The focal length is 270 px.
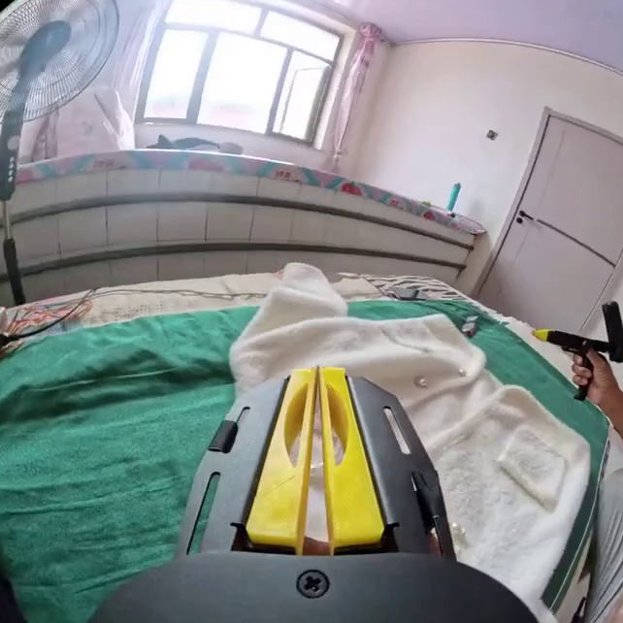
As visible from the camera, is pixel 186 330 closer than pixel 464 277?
Yes

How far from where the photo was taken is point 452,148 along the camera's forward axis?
2.52 metres

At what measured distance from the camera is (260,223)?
136.5 cm

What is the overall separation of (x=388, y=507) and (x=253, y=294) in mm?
665

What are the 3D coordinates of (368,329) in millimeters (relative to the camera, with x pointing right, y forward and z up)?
(115, 547, -34)

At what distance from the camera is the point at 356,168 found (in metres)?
3.69

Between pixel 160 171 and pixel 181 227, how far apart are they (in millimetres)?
275

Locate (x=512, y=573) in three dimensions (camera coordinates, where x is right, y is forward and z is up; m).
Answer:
(0.252, 0.166, -0.301)

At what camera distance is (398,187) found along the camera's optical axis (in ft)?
10.35

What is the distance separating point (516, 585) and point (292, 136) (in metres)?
3.98

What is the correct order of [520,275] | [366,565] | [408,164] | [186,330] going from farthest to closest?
[408,164] > [520,275] > [186,330] > [366,565]

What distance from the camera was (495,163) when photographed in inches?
84.80

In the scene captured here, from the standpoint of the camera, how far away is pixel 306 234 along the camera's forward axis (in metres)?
1.53

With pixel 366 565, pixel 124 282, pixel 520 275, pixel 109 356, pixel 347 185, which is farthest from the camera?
pixel 520 275

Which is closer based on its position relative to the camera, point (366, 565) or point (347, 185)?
point (366, 565)

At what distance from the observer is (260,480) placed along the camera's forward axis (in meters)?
0.07

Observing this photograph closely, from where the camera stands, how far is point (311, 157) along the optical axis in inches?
132.50

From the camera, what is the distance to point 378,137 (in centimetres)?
331.9

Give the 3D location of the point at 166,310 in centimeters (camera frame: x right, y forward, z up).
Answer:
(-31.8, 56.0, 1.6)

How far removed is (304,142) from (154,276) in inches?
115.82

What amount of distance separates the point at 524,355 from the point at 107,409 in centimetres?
114.0

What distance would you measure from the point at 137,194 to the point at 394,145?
3.20 meters

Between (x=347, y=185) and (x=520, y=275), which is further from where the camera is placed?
(x=520, y=275)
